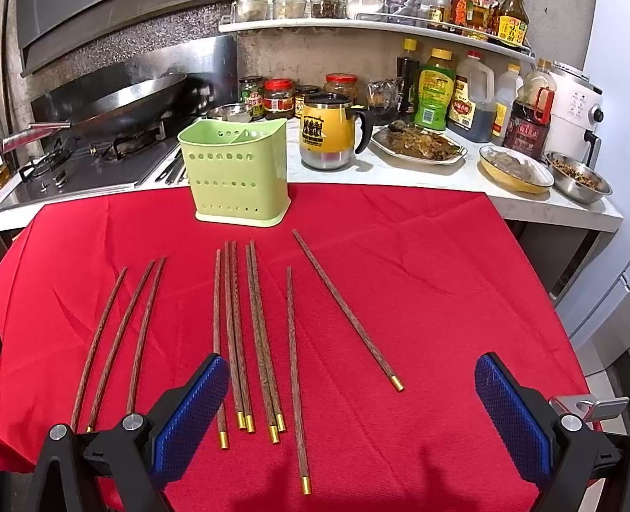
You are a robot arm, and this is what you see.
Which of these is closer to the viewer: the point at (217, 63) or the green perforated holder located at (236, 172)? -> the green perforated holder located at (236, 172)
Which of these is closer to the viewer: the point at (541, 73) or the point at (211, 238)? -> the point at (211, 238)
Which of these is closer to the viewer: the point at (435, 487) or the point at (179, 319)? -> the point at (435, 487)
